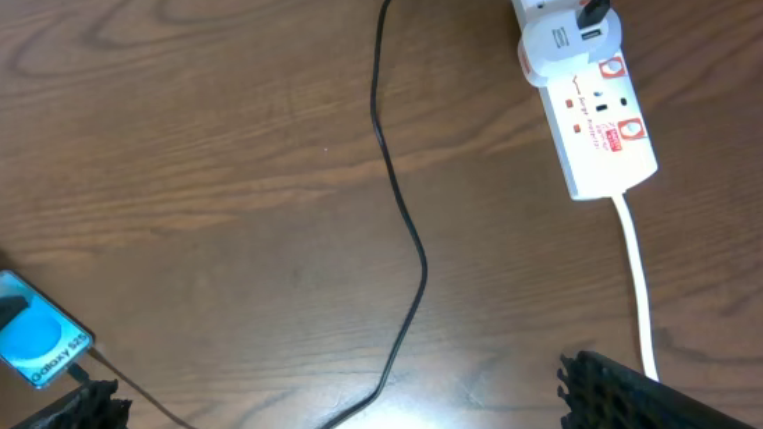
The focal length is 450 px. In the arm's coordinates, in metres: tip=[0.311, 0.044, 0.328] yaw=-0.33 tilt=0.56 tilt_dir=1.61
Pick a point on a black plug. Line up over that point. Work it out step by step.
Black plug: pixel (596, 16)
Where the gripper would land: (407, 308)
Offset right in the image ≈ 0.149 m
Offset up in the image ≈ 0.226 m
Image right, in the arm's axes = (cos(yaw), sin(yaw)) = (cos(-0.33), sin(-0.33)) = (0.946, -0.324)
Image up, in the arm's axes = (-sin(yaw), cos(yaw)) = (0.324, 0.946)
Move = offset right × image right + offset up × image up = 0.149 × (0.946, -0.324) + 0.226 × (0.324, 0.946) = (0.214, 0.166) m
Goal = tip + move = (0.311, 0.044) + (0.214, 0.166) = (0.525, 0.210) m
Distance to move = √(0.214² + 0.166²) = 0.271 m
Lined up before the move (within 0.02 m)? 0.271 ≥ 0.02, so no
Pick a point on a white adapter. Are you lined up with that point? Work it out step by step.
White adapter: pixel (589, 100)
Where the gripper would land: (407, 308)
Offset right in the image ≈ 0.154 m
Offset up in the image ≈ 0.176 m
Image right, in the arm's axes = (cos(yaw), sin(yaw)) = (cos(-0.33), sin(-0.33)) = (0.946, -0.324)
Image up, in the arm's axes = (-sin(yaw), cos(yaw)) = (0.324, 0.946)
Move = offset right × image right + offset up × image up = 0.154 × (0.946, -0.324) + 0.176 × (0.324, 0.946) = (0.203, 0.117) m
Goal = tip + move = (0.311, 0.044) + (0.203, 0.117) = (0.514, 0.161) m
Distance to move = √(0.203² + 0.117²) = 0.234 m
Lined up (within 0.02 m)? 0.234 ≥ 0.02, so no
